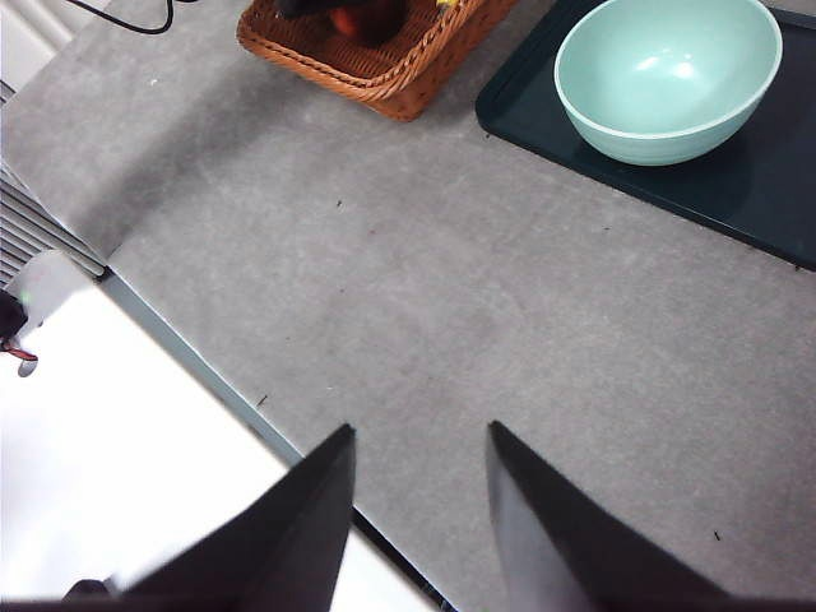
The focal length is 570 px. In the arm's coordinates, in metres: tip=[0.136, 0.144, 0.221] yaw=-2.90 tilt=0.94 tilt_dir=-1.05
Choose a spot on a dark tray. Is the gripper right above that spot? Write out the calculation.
Dark tray: at (749, 190)
Going straight down, the gripper lands at: (560, 552)
Gap right in the image ≈ 0.131 m
Gap up in the image ≈ 0.190 m
Image right, in the arm's axes = (cos(yaw), sin(yaw)) = (cos(-2.90), sin(-2.90)) = (-0.971, -0.239)
Image up, in the arm's axes = (-sin(yaw), cos(yaw)) = (0.239, -0.971)
Move = gap right × image right + gap up × image up = 0.131 × (-0.971, -0.239) + 0.190 × (0.239, -0.971) = (-0.082, -0.216) m
Goal = tip + move = (0.136, 0.144) + (-0.082, -0.216) = (0.054, -0.072) m
Distance to move = √((-0.082)² + (-0.216)²) = 0.231 m
Lined up (within 0.02 m)? 0.231 ≥ 0.02, so no
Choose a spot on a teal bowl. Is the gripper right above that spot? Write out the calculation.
Teal bowl: at (661, 77)
Going straight down, the gripper lands at: (560, 552)
Gap right in the image ≈ 0.102 m
Gap up in the image ≈ 0.289 m
Image right, in the arm's axes = (cos(yaw), sin(yaw)) = (cos(-2.90), sin(-2.90)) = (-0.971, -0.239)
Image up, in the arm's axes = (-sin(yaw), cos(yaw)) = (0.239, -0.971)
Move = gap right × image right + gap up × image up = 0.102 × (-0.971, -0.239) + 0.289 × (0.239, -0.971) = (-0.030, -0.305) m
Goal = tip + move = (0.136, 0.144) + (-0.030, -0.305) = (0.106, -0.161) m
Distance to move = √((-0.030)² + (-0.305)²) = 0.306 m
Lined up (within 0.02 m)? 0.306 ≥ 0.02, so no
